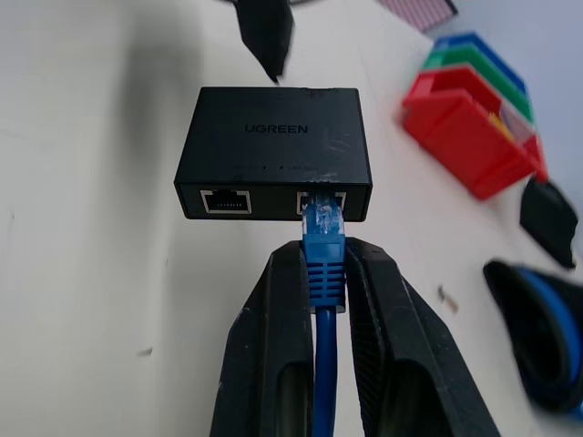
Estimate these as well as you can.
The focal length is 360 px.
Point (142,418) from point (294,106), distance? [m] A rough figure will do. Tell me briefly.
Measured in 3D, the distance from point (142,418) to point (294,106) is 0.14 m.
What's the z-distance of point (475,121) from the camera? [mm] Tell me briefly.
The estimated depth of point (475,121) from the camera is 391 mm.
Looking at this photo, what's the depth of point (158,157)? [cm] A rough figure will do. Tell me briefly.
Point (158,157) appears at a camera distance of 22 cm.
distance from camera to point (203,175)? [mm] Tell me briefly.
From the viewpoint of this photo, point (203,175) is 106 mm away.
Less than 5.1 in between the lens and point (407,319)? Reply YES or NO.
YES.
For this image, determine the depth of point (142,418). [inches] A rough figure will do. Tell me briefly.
Seen from the camera, point (142,418) lies at a depth of 6 in.
